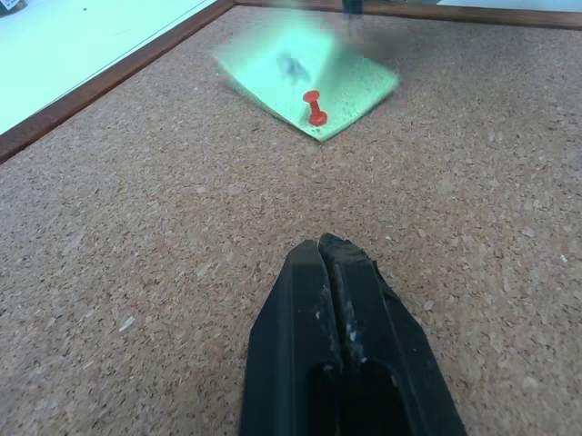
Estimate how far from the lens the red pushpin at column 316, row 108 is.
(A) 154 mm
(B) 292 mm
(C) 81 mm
(A)
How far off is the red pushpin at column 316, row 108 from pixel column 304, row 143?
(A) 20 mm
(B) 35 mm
(A)
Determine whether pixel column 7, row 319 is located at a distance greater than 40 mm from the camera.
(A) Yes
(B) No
(A)
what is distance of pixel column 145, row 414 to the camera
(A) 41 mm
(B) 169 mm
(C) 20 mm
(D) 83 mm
(D)
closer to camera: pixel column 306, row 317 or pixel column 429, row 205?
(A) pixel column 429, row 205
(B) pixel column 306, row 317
(B)
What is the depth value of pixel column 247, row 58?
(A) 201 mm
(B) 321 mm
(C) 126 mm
(A)
